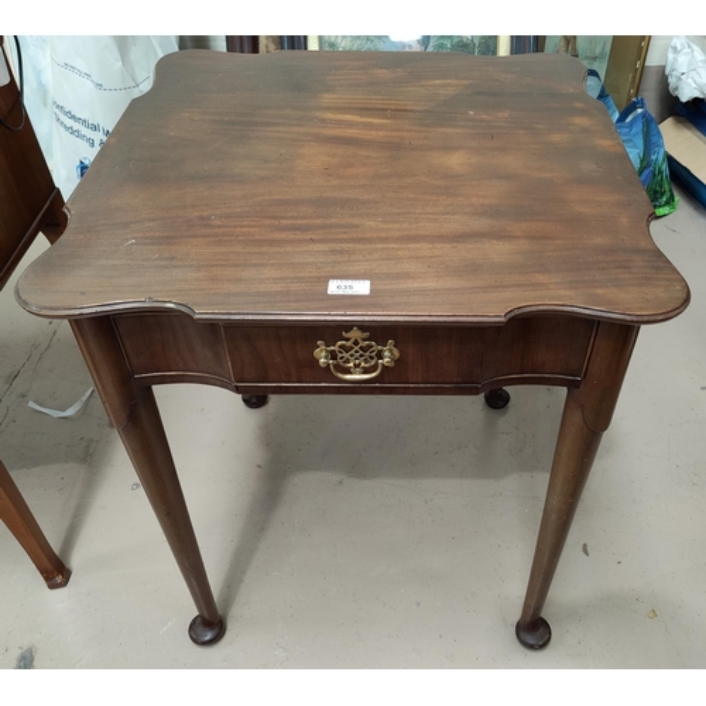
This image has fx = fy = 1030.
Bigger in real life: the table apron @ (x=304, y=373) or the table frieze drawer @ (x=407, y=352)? table apron
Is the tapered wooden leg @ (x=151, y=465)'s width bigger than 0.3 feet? No
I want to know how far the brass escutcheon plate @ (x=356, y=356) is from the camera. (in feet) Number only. 4.0
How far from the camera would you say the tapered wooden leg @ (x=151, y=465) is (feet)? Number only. 4.4
